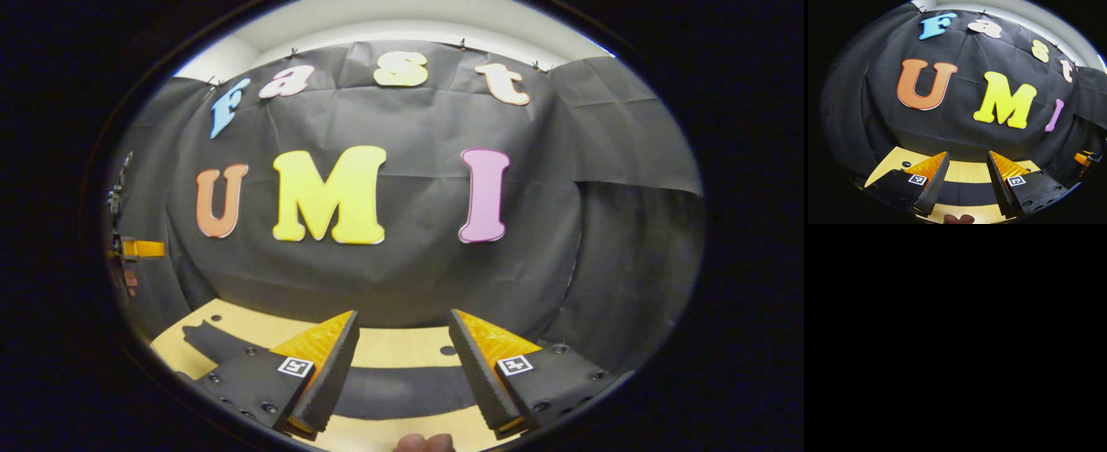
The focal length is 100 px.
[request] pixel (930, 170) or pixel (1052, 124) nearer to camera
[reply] Pixel (930, 170)
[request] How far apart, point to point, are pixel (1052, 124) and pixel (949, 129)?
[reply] Around 816mm
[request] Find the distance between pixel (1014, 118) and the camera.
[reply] Around 501mm
